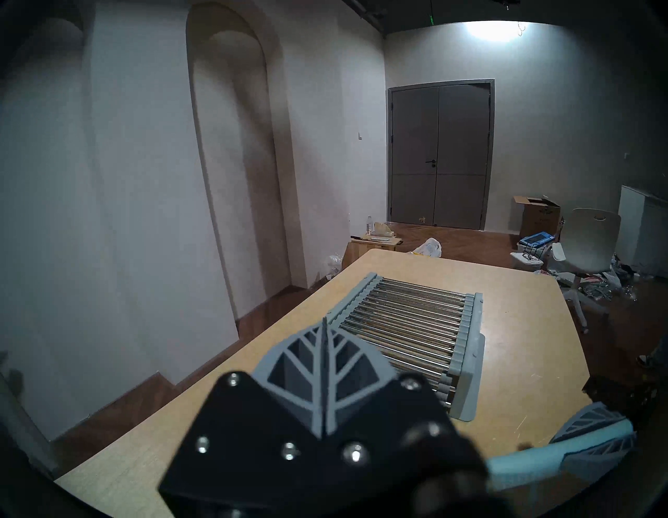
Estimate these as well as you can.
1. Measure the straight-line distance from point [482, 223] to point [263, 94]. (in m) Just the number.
3.40
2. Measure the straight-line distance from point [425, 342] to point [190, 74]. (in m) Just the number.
1.81
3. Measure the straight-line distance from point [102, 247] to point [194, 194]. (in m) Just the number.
0.53
